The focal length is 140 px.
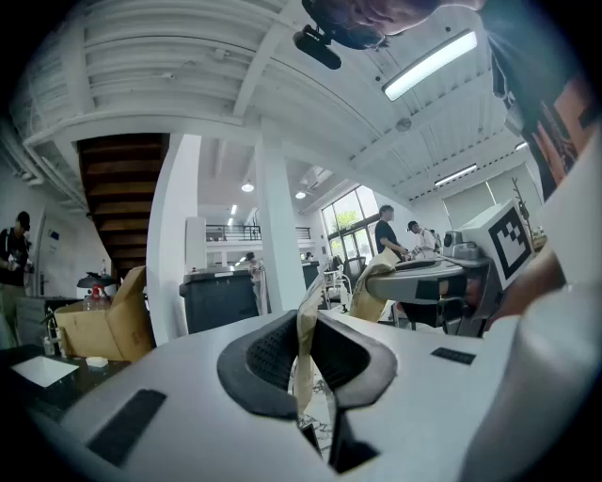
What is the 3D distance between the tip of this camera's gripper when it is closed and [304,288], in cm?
94.1

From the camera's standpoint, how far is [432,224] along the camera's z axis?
12.605ft

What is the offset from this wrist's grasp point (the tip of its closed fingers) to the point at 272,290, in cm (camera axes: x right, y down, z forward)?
(-23.1, 33.2, 90.3)

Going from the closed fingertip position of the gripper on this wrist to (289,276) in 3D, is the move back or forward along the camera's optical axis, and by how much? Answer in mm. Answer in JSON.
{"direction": "forward", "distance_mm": 856}

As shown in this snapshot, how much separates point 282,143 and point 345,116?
0.89 metres

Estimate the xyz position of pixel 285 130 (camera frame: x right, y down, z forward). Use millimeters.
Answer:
(-205, -1343, 1492)

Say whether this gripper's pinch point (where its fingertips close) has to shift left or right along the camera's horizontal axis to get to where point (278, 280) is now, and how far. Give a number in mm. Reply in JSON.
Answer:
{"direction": "left", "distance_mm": 163}

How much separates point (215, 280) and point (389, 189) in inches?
162.24

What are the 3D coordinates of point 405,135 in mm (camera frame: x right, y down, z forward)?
(1470, -1476, 1466)

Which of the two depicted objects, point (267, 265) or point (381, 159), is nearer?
point (267, 265)

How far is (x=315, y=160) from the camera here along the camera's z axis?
185.5cm

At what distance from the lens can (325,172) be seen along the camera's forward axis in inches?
210.20

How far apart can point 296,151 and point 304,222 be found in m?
5.40

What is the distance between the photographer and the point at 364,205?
5.87m

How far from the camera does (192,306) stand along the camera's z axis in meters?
0.77

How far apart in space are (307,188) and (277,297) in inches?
227.80

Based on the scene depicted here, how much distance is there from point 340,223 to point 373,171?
411.3 centimetres

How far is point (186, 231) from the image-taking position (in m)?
1.64

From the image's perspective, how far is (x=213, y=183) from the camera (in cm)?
525.0

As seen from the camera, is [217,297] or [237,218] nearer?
[217,297]

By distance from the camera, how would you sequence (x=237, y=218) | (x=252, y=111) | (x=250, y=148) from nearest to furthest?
(x=252, y=111) → (x=250, y=148) → (x=237, y=218)

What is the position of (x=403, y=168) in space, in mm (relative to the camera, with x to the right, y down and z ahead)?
(2257, -1590, 2579)

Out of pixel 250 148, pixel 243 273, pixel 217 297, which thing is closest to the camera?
pixel 217 297

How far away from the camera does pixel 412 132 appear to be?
5.256 feet

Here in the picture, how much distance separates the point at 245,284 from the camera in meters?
1.07

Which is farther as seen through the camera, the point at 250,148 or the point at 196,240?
the point at 250,148

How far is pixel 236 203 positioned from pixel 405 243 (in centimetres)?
735.0
